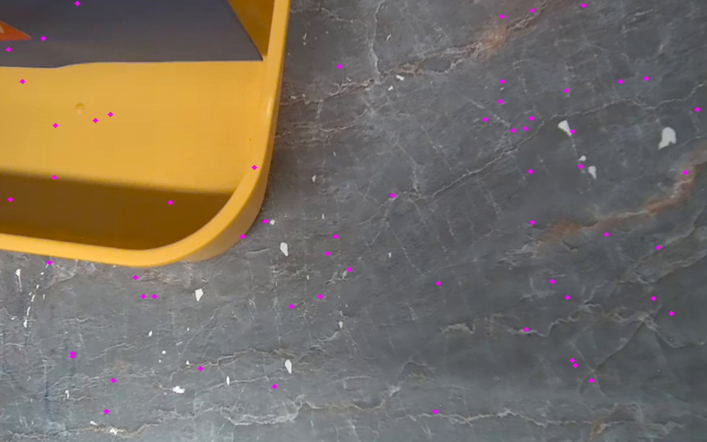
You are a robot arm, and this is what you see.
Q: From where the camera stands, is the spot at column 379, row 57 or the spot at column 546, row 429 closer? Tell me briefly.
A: The spot at column 546, row 429.
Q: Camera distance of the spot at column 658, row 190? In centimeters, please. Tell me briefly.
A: About 23 cm from the camera.
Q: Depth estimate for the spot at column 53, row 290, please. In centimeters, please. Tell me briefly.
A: It's 21 cm away.
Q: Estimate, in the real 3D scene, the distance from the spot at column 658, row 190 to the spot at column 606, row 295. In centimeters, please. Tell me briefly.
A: Estimated: 5 cm.
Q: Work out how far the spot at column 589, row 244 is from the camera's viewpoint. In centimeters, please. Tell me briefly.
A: 23 cm, roughly.
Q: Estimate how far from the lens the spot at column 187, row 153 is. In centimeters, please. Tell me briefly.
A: The spot at column 187, row 153 sits about 22 cm away.
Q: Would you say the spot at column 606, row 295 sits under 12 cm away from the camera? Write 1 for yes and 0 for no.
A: 0
